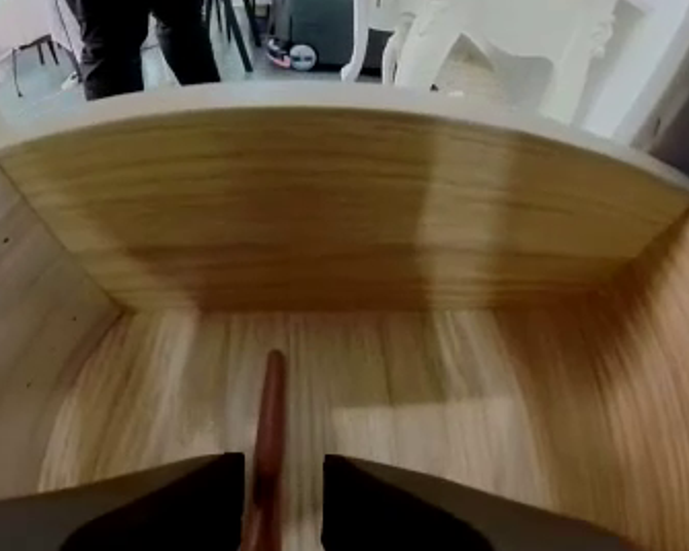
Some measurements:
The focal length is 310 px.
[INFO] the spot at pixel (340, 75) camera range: 58.9 in
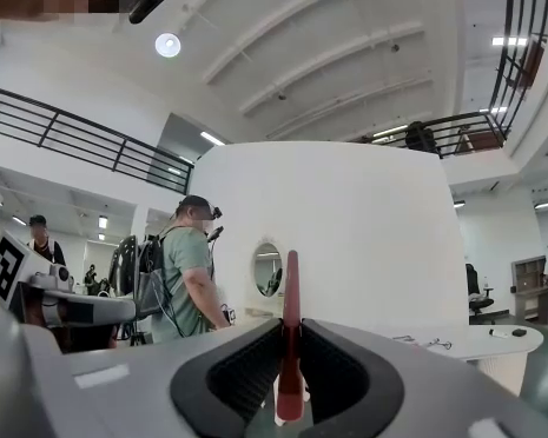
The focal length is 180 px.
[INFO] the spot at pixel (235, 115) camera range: 212.4 in
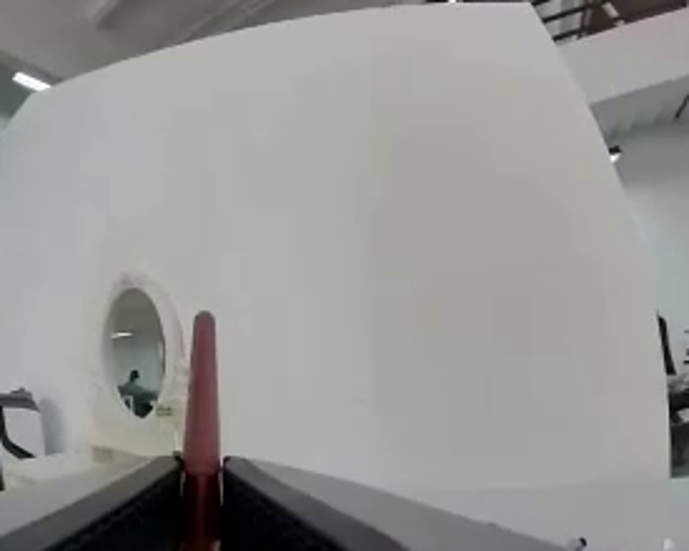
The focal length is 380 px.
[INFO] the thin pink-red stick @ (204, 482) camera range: 3.7 in
